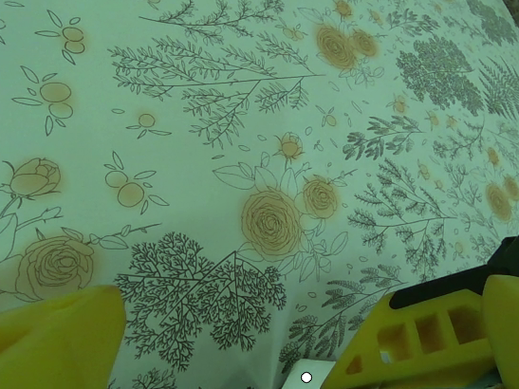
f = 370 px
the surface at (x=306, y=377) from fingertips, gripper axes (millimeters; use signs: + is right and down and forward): (5, 98, 45)
